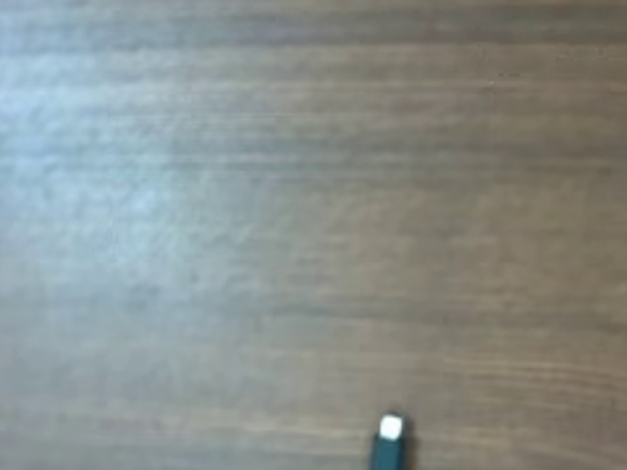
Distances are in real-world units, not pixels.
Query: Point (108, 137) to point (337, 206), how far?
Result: 9.9 cm
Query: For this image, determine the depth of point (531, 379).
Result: 29.4 cm
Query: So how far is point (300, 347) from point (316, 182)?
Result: 6.2 cm
